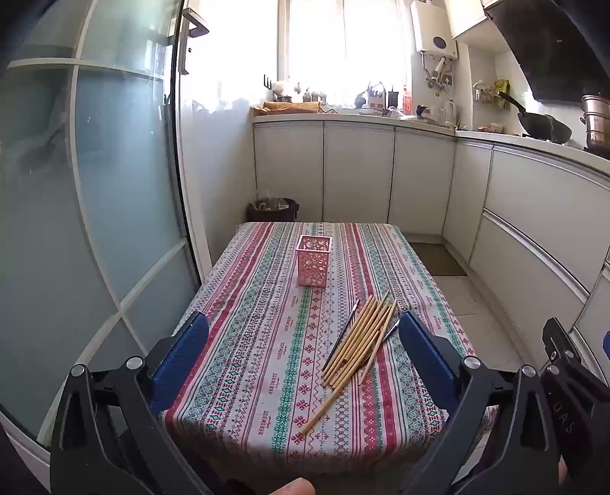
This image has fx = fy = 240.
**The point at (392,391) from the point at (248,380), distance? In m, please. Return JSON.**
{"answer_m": 0.224}

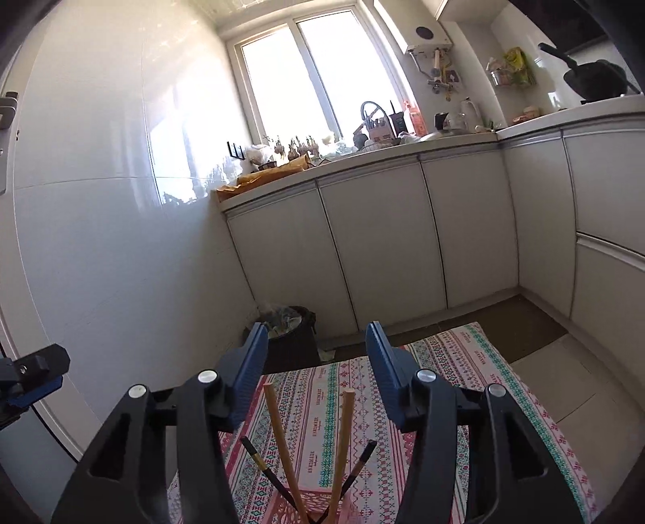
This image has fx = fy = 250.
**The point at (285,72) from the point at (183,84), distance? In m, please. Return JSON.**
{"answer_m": 0.903}

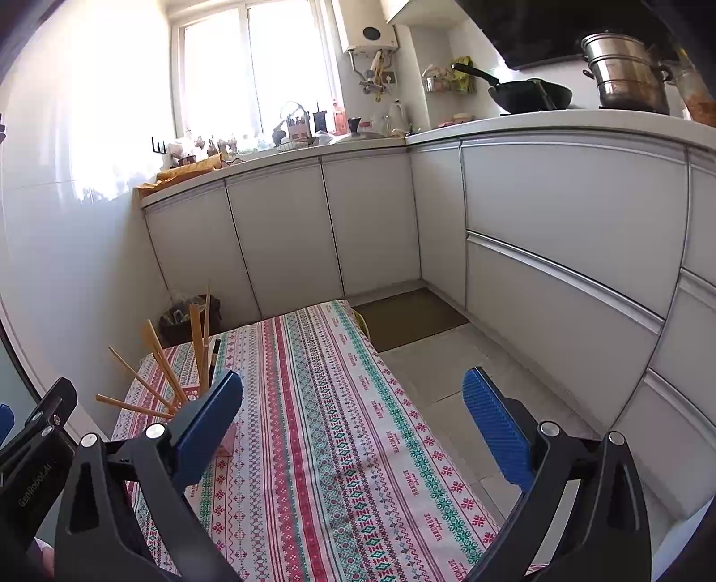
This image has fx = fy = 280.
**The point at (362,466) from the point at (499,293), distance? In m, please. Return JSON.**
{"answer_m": 0.718}

